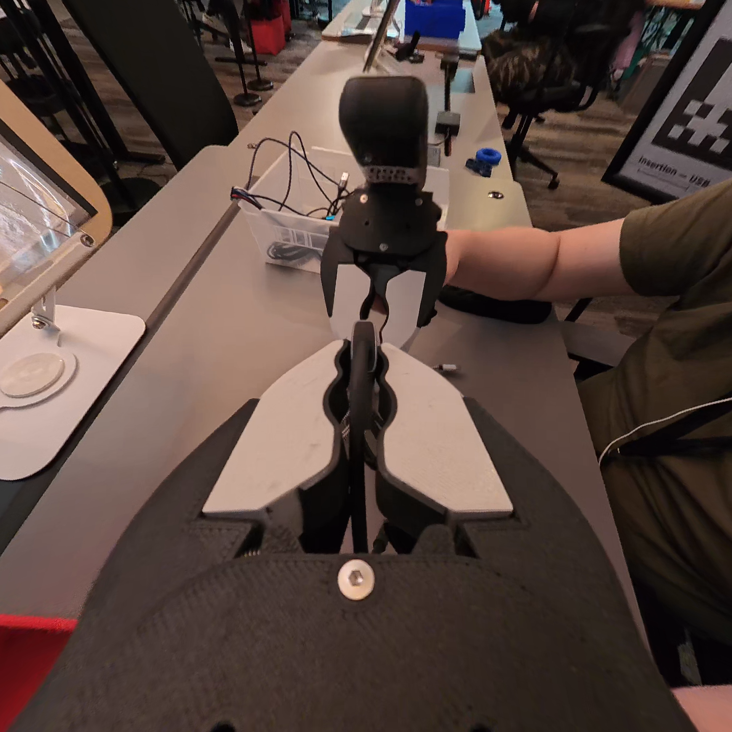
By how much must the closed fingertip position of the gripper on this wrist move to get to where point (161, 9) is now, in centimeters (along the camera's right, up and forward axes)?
(-53.7, 92.7, 66.2)

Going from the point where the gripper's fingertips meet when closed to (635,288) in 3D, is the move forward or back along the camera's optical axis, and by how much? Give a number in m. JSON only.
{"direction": "forward", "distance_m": 0.233}

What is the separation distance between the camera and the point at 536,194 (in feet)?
6.882

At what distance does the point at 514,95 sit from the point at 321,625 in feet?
7.226

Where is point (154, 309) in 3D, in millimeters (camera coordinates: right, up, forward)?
(-308, 82, 448)

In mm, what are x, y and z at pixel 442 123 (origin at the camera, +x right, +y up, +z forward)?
(227, 717, 908)

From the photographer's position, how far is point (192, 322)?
43.8 centimetres

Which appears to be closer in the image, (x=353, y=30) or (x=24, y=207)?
(x=24, y=207)

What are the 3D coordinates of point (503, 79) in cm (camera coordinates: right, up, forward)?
(67.1, 140.3, 150.4)

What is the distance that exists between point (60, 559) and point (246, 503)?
1.173 ft

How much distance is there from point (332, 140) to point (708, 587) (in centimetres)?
110.9

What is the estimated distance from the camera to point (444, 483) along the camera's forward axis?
69 millimetres

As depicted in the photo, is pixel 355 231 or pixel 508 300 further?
pixel 508 300

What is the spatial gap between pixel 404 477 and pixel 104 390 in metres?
0.449

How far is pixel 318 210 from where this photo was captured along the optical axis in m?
0.605

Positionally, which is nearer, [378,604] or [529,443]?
[378,604]

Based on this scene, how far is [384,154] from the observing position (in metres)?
0.176

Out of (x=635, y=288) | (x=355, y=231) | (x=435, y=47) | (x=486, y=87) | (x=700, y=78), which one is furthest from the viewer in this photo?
(x=435, y=47)

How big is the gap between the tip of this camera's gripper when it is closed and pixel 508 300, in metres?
0.376

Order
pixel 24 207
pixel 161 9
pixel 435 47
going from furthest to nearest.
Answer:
pixel 435 47, pixel 161 9, pixel 24 207

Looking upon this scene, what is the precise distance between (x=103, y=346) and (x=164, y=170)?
7.578 ft

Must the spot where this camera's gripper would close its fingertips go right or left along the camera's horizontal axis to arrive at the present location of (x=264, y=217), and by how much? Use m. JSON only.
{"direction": "left", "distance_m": 0.145}

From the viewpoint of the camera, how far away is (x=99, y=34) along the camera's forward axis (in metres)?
0.634

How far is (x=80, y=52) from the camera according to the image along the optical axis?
326.2 cm

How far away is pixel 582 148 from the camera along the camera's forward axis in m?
2.539

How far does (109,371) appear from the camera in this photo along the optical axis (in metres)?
0.381

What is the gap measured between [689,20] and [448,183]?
4708mm
